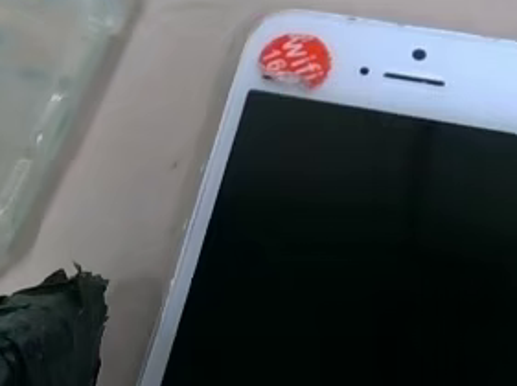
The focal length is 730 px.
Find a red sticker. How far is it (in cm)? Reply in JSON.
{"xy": [293, 59], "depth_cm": 11.7}
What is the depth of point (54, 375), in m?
0.081
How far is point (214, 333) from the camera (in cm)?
10.2
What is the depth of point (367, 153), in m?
0.110
